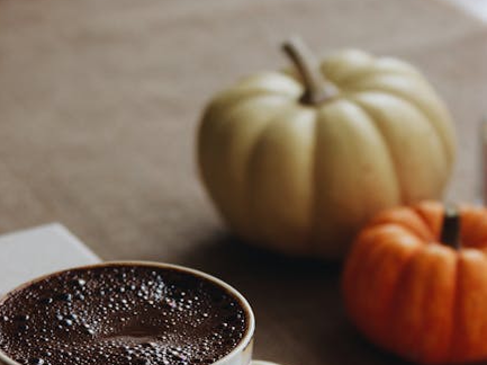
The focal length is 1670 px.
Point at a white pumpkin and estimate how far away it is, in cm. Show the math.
Location: (323, 149)
Endpoints: (204, 180), (449, 117)
Apparent size = sqrt((449 - 204)^2 + (180 - 117)^2) = 253 px
True size: about 15.3 cm
Distance = focal length * true size / apparent size = 1670 * 15.3 / 253 = 101.0 cm
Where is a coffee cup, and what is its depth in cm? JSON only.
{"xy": [134, 363], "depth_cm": 57.9}
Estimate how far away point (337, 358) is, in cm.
93.3
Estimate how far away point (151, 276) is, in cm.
62.8
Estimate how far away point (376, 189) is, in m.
1.002
